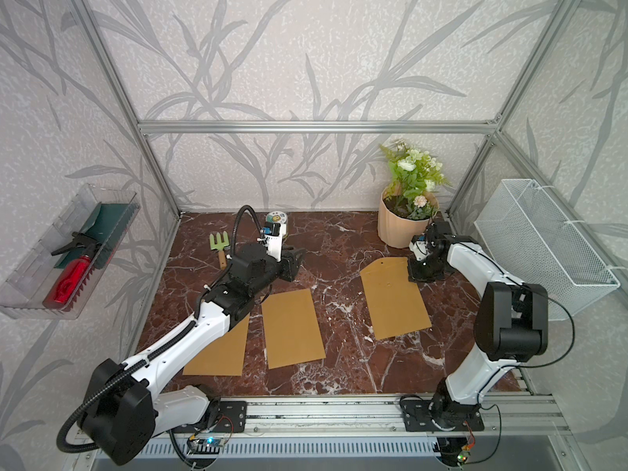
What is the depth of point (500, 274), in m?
0.54
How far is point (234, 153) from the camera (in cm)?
106.0
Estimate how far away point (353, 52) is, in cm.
81.6
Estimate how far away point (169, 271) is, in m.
1.05
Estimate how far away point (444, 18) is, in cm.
75.4
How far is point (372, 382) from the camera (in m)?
0.81
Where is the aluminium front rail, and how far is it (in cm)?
(508, 418), 75.4 cm
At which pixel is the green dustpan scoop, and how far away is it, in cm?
(109, 216), 77.0 cm
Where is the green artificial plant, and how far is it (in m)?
(416, 176), 0.928 m
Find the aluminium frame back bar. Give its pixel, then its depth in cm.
(490, 126), 95.3 cm
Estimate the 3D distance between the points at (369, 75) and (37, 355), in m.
1.10
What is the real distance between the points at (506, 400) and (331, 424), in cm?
48.4
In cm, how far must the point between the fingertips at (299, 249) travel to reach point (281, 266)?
10.2
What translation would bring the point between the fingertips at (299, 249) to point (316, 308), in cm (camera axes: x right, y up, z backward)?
5.6, -19.9, -16.9
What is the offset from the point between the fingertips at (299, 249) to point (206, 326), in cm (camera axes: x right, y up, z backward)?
-16.4, -12.4, 25.9
